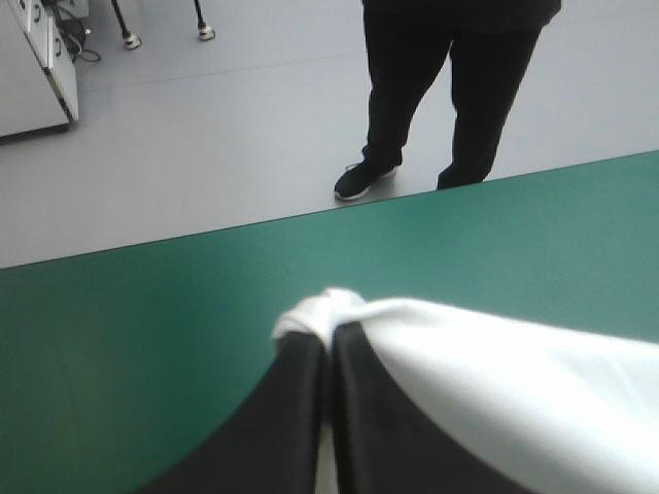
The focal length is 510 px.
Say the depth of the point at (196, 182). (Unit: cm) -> 194.7
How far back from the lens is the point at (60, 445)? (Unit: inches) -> 20.4
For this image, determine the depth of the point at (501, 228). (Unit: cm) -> 68.1
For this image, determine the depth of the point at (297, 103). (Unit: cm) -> 223.2
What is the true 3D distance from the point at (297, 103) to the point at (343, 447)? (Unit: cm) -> 222.0
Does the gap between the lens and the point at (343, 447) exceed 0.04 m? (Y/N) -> Y
